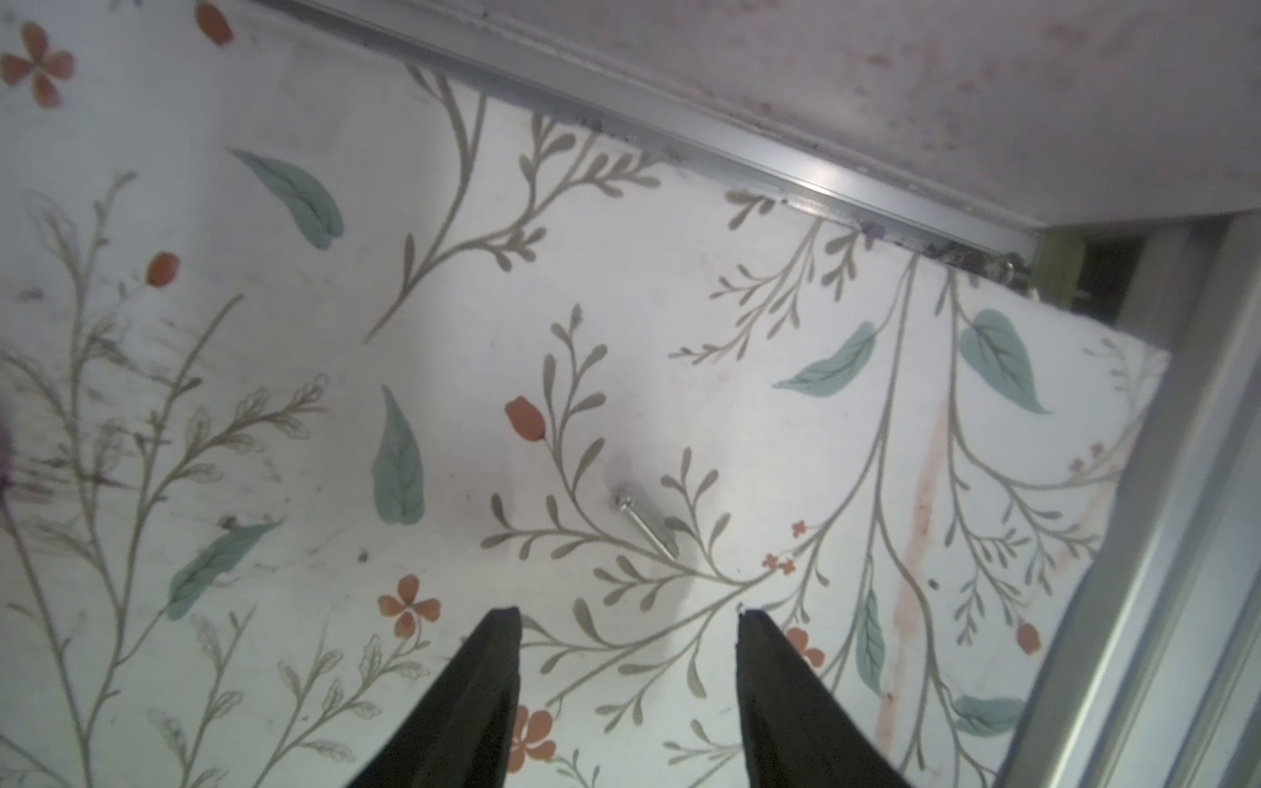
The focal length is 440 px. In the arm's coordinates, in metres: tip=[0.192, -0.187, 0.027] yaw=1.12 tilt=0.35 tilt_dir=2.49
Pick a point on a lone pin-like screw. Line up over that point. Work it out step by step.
Lone pin-like screw: at (641, 517)
Spot straight below the gripper: (622, 583)
Error right in the image ≈ 0.005 m
Error up in the image ≈ 0.017 m
Image right, in the arm's axes = (cos(yaw), sin(yaw)) = (cos(1.12), sin(1.12)) = (0.436, 0.900)
Image up, in the arm's axes = (-sin(yaw), cos(yaw)) = (-0.900, 0.436)
Move = error right * image right + error up * image up = 0.005 * (0.436, 0.900) + 0.017 * (-0.900, 0.436) = (-0.013, 0.012) m
Target = tip + move = (0.192, -0.187) + (-0.013, 0.012) = (0.179, -0.175) m
Length of the move = sqrt((-0.013)^2 + 0.012^2) = 0.018 m
Already lined up (within 0.02 m)? 0.018 < 0.02, so yes
